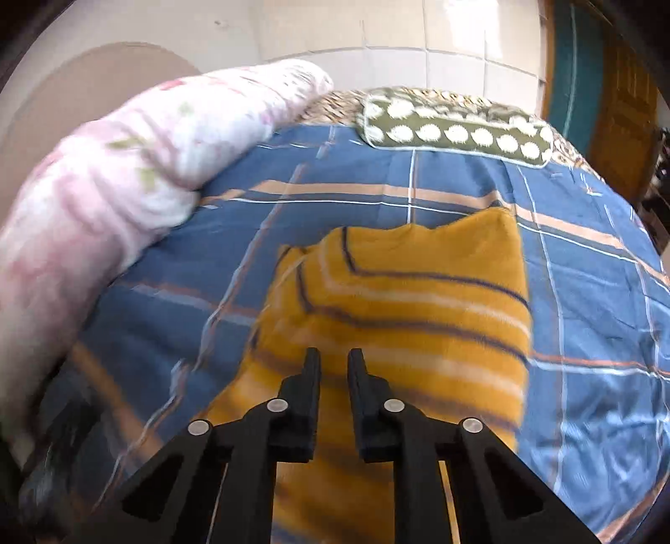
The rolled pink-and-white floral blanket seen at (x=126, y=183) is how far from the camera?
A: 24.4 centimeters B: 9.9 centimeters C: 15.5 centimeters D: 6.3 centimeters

A

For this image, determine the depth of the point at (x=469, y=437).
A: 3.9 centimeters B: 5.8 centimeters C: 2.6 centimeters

B

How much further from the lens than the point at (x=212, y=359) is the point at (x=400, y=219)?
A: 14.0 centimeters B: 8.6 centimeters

B

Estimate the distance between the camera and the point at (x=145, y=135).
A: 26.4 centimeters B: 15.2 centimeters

A

